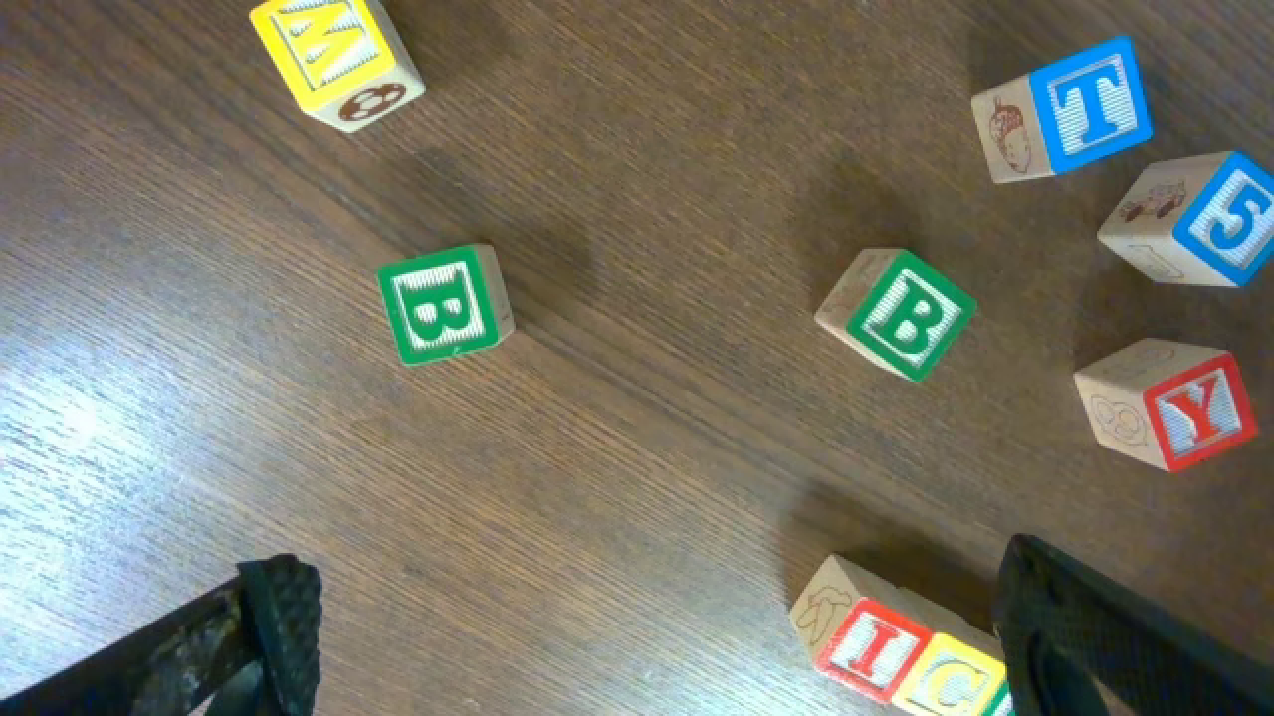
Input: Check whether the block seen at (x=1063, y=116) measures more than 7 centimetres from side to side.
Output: No
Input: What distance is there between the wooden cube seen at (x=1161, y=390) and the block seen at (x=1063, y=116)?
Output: The real-world distance between the wooden cube seen at (x=1161, y=390) and the block seen at (x=1063, y=116) is approximately 9.1 centimetres.
